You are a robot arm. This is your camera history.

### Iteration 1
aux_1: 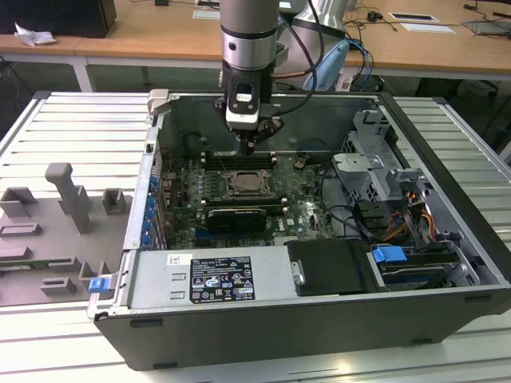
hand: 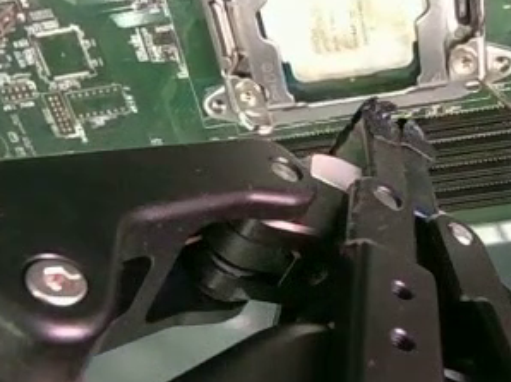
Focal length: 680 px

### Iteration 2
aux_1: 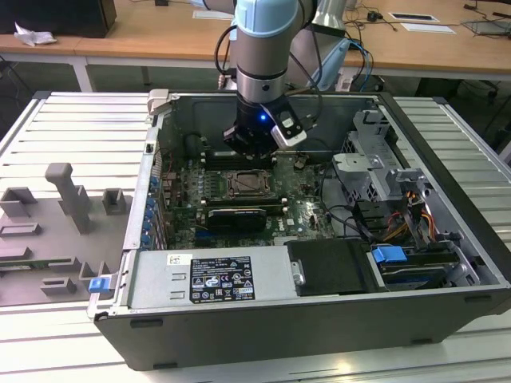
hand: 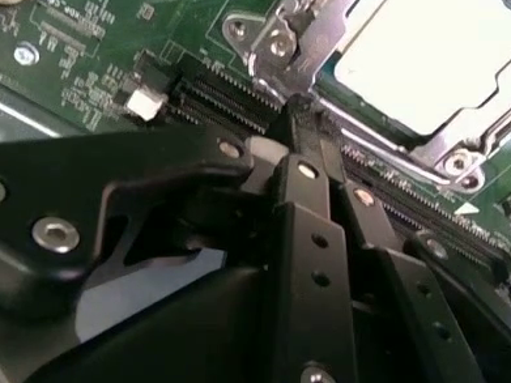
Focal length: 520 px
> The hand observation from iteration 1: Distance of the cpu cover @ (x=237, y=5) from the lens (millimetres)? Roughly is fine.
Estimated at 205 mm.
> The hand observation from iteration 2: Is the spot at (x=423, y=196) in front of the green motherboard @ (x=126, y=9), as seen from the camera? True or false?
False.
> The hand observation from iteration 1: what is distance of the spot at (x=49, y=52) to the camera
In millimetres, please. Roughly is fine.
The camera is 229 mm from the spot at (x=49, y=52).
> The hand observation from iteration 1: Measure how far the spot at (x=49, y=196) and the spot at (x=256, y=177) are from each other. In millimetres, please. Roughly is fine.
About 33 mm apart.
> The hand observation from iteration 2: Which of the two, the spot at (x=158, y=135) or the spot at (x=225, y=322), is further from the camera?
The spot at (x=158, y=135), by depth.
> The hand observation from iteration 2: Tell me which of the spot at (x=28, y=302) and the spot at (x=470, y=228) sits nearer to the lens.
The spot at (x=28, y=302) is the nearer one.
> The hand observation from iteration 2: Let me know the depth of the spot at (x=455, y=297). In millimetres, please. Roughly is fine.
Close to 106 mm.
